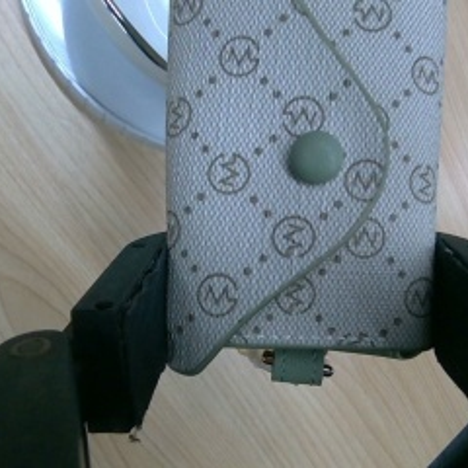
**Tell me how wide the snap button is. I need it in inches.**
0.4 inches

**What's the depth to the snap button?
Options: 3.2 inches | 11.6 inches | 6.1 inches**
3.2 inches

